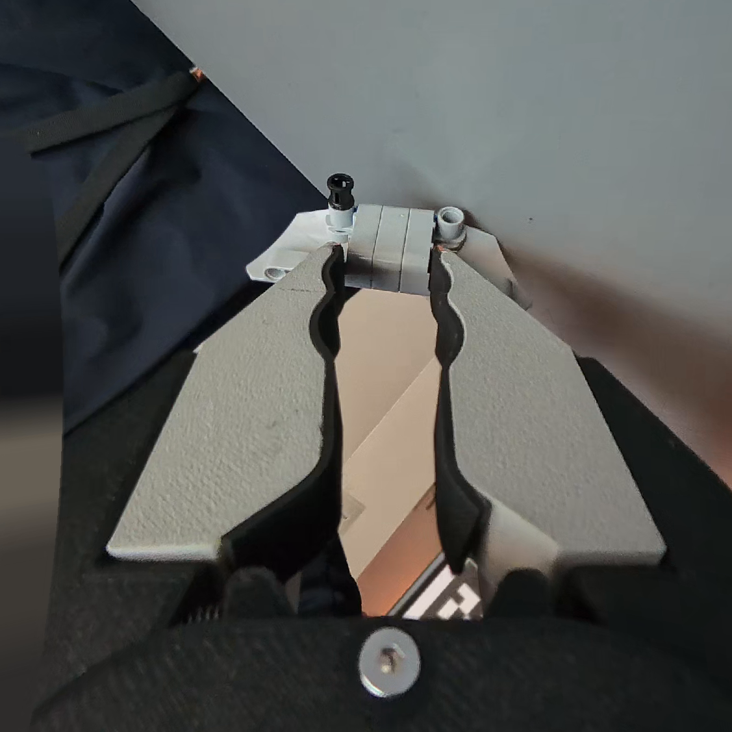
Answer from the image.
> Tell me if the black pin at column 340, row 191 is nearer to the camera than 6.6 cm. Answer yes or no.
no
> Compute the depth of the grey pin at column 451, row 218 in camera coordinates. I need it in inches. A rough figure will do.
Close to 6 in.
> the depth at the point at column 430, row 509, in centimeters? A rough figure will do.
The depth is 416 cm.
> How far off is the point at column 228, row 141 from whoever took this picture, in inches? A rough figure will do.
12 in from the camera.
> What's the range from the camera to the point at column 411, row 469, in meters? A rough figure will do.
Maybe 3.17 m.
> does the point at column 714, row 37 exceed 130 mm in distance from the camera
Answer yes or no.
no
